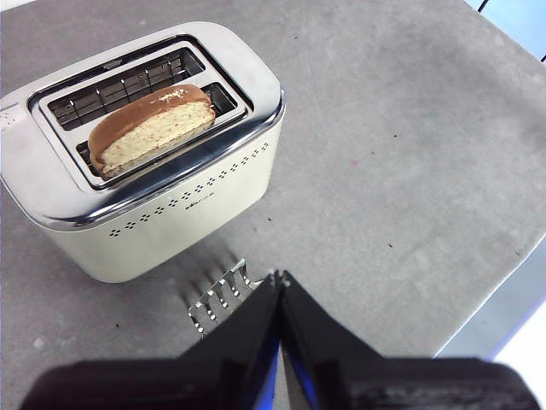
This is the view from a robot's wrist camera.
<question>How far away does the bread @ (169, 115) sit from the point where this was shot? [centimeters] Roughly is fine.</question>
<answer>29cm</answer>
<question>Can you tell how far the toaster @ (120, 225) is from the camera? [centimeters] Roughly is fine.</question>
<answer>33cm</answer>
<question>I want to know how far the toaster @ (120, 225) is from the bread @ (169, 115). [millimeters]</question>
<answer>105mm</answer>
